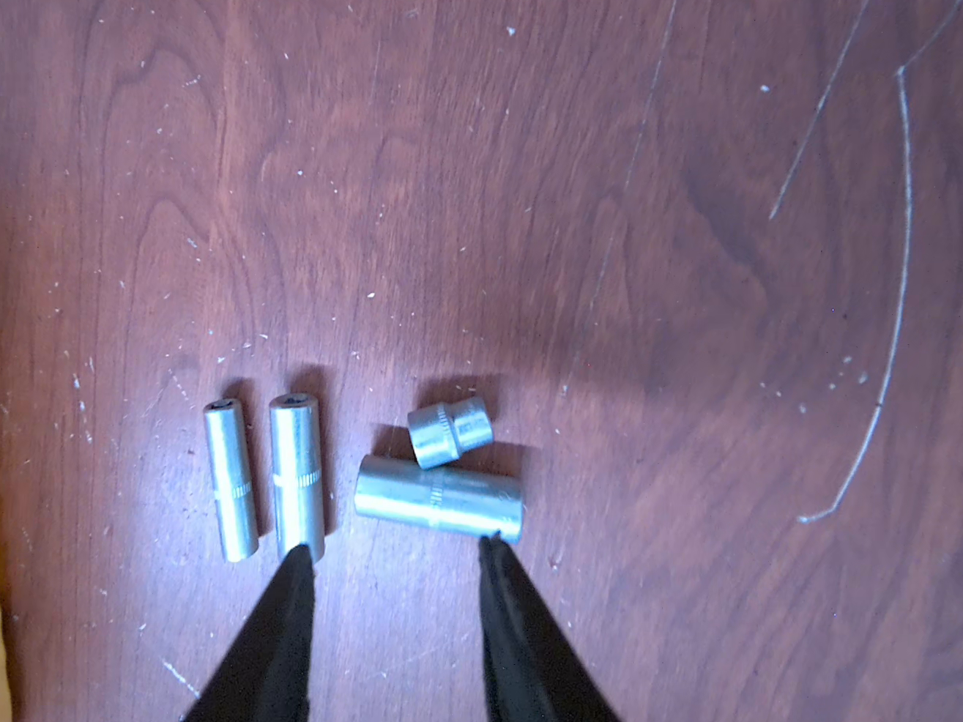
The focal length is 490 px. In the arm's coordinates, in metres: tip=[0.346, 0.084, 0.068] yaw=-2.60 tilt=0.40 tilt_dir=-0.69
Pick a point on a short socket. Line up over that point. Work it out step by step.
Short socket: pixel (451, 441)
Spot straight below the gripper: (434, 474)
Gap right in the picture ≈ 0.005 m
Gap up in the picture ≈ 0.010 m
Picture right, in the arm's axes = (cos(yaw), sin(yaw)) = (cos(-2.60), sin(-2.60)) = (-0.857, -0.516)
Picture up, in the arm's axes = (-sin(yaw), cos(yaw)) = (0.516, -0.857)
Move = gap right · picture right + gap up · picture up = 0.005 · (-0.857, -0.516) + 0.010 · (0.516, -0.857) = (0.001, -0.011) m
Target = tip + move = (0.346, 0.084) + (0.001, -0.011) = (0.347, 0.073) m
Distance to move = √(0.001² + (-0.011)²) = 0.011 m
Lined up before moving (within 0.02 m)? 0.011 < 0.02, so yes
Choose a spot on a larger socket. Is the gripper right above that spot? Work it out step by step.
Larger socket: pixel (439, 497)
Spot straight below the gripper: (434, 474)
Gap right in the picture ≈ 0.002 m
Gap up in the picture ≈ -0.006 m
Picture right, in the arm's axes = (cos(yaw), sin(yaw)) = (cos(-2.60), sin(-2.60)) = (-0.857, -0.516)
Picture up, in the arm's axes = (-sin(yaw), cos(yaw)) = (0.516, -0.857)
Move = gap right · picture right + gap up · picture up = 0.002 · (-0.857, -0.516) + (-0.006) · (0.516, -0.857) = (-0.005, 0.004) m
Target = tip + move = (0.346, 0.084) + (-0.005, 0.004) = (0.341, 0.088) m
Distance to move = √((-0.005)² + 0.004²) = 0.006 m
Lined up (within 0.02 m)? 0.006 < 0.02, so yes
